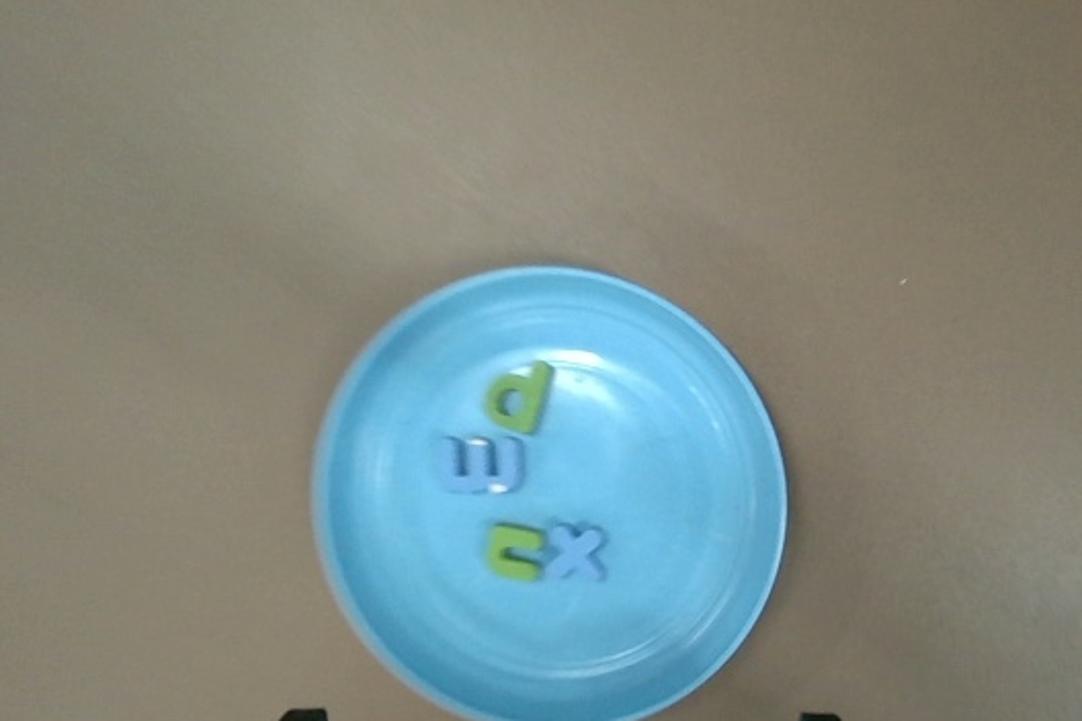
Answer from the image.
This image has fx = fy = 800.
[request] is the blue plate near (x=554, y=500) thinner than 39 centimeters across
(yes/no)
[reply] Yes
